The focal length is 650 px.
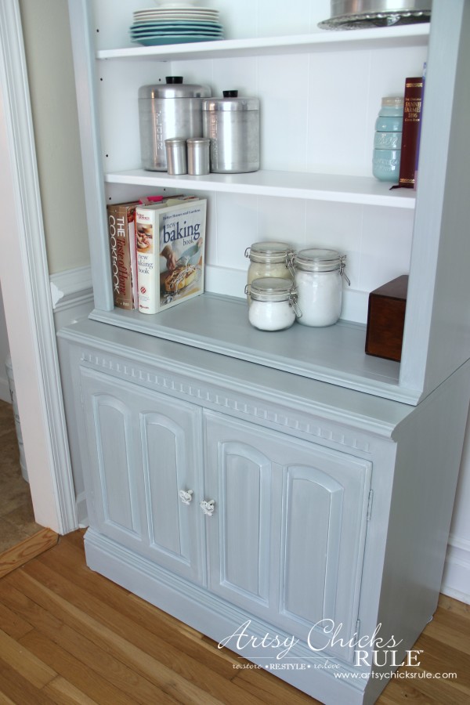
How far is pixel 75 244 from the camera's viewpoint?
1.99 metres

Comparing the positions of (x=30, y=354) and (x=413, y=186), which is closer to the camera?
(x=413, y=186)

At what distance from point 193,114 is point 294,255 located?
18.2 inches

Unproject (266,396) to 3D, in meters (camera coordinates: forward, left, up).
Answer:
(1.40, -0.07, -0.10)

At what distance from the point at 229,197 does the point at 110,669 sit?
1.33m

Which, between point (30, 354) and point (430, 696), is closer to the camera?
point (430, 696)

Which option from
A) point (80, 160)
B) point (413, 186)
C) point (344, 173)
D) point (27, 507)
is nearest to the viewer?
point (413, 186)

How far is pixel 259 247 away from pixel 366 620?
0.96m

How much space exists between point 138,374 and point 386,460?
708mm

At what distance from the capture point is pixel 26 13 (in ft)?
5.56

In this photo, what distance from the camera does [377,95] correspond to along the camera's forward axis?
5.02ft

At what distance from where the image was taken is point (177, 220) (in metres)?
1.79

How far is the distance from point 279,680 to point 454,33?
1527 mm

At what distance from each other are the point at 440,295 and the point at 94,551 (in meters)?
1.35

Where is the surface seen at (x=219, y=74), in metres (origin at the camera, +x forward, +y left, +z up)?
(1.78, 0.04, 0.77)

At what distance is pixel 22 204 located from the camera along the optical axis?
1.80 meters

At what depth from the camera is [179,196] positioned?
1.95m

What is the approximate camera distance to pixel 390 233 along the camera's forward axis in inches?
63.3

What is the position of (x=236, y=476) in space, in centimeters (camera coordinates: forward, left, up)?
(157, 0, -30)

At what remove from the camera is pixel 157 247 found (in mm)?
1730

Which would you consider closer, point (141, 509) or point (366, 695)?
point (366, 695)

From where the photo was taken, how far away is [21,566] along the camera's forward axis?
2078mm

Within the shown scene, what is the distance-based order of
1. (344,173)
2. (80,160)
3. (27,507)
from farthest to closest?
(27,507), (80,160), (344,173)
